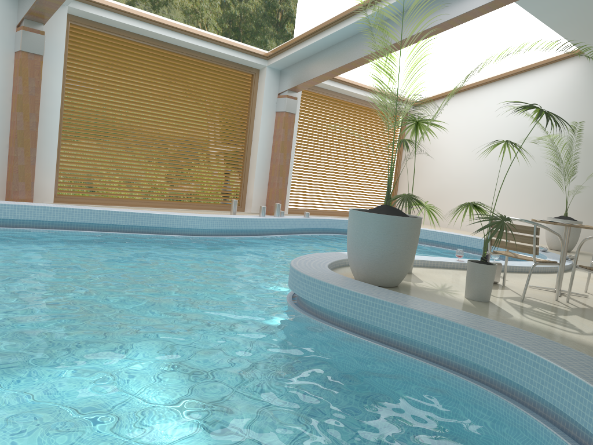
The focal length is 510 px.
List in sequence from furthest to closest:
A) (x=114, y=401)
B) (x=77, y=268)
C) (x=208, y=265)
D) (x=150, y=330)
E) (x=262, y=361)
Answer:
1. (x=208, y=265)
2. (x=77, y=268)
3. (x=150, y=330)
4. (x=262, y=361)
5. (x=114, y=401)

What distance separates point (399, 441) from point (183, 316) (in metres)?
2.03

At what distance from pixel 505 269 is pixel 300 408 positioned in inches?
140

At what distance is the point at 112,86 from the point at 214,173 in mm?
2633

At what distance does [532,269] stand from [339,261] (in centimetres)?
181

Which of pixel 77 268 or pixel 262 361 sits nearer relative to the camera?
pixel 262 361

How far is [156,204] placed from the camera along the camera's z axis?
9.57m

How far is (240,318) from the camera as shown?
397 centimetres

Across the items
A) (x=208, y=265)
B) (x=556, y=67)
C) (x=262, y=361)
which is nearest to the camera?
(x=262, y=361)

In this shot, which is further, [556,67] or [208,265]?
[556,67]

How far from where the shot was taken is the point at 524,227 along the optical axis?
15.5 feet

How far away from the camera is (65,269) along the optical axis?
4953 mm

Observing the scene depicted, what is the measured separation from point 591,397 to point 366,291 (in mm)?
1761

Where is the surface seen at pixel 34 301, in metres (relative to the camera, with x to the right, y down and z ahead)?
(-1.95, 0.58, 3.81)

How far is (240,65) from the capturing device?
10386 mm

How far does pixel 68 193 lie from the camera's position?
55.2ft

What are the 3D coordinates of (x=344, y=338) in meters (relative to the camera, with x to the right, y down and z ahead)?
(0.36, 0.85, 3.78)

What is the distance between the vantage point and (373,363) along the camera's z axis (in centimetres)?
331

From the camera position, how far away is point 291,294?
16.2 ft

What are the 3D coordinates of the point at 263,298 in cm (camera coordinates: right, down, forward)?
(-30, 69, 469)

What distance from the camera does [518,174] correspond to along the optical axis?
12.1 m

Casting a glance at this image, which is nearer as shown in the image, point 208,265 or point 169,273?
point 169,273

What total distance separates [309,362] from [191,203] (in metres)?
7.36
